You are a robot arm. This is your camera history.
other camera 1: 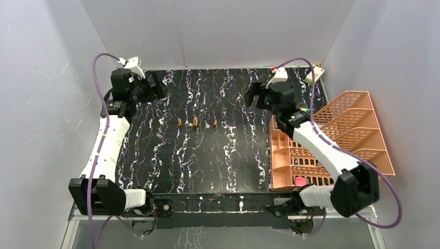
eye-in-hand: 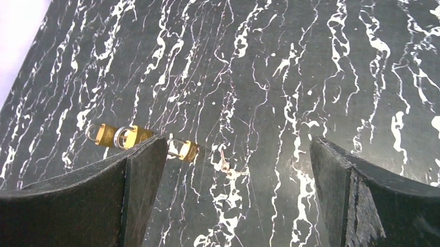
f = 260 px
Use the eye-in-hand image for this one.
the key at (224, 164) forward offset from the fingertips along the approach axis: 0.104 meters.
